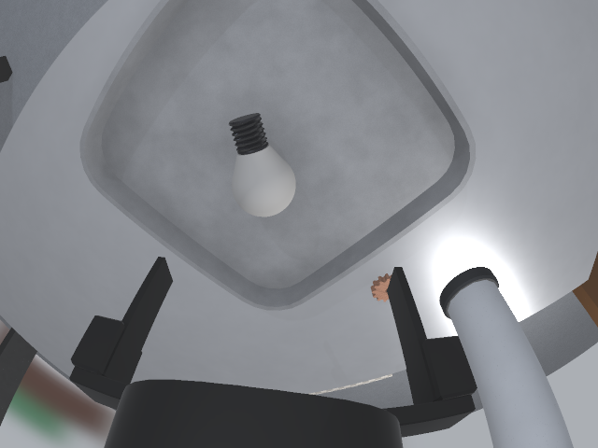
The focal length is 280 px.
whats the distance to the gear from the gripper fingers
Round it. Tell me briefly.
Roughly 23 centimetres.

Which way should I jog the tool to line it up with the bulb, left or right? Tell me briefly.
Confirmed: left.

Determine how far the end effector tips are from the tray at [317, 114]. Round it. Tell me briefly.
My estimate: 15 centimetres.

The spot at [522, 214] left of the gripper? Write 1 for yes and 0 for no.
0

Is the gap between the fingertips and the spot at [105, 266] smaller than 15 centimetres? Write 1 for yes and 0 for no.
0

